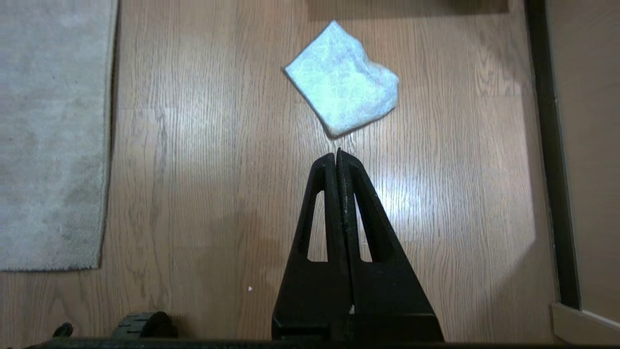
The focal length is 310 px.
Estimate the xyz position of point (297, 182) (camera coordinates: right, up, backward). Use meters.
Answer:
(-0.023, -0.023, -0.634)

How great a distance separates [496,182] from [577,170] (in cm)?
12.9

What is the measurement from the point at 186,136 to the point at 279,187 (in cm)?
22.5

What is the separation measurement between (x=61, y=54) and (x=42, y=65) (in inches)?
1.83

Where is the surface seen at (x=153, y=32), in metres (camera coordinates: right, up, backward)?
(-0.345, 0.309, -0.692)

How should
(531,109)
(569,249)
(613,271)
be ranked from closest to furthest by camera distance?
(613,271), (569,249), (531,109)

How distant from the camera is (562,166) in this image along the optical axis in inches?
22.71

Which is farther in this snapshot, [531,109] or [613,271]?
[531,109]

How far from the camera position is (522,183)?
0.618 m

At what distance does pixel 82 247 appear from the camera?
0.614m

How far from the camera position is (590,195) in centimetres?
52.0

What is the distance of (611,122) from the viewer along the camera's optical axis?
1.572 ft

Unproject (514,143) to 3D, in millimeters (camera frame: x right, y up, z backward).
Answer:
(425, 57, -635)

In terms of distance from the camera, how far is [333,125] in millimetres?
635

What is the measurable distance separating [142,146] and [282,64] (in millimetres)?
342

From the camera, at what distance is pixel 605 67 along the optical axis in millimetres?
488

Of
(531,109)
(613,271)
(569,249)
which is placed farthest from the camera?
(531,109)

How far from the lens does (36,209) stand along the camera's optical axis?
0.630m

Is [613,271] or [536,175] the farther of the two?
[536,175]

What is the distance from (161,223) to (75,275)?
8.01 inches

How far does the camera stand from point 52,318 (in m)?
0.617

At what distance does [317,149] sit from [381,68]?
21.3 cm

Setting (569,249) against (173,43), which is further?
(173,43)
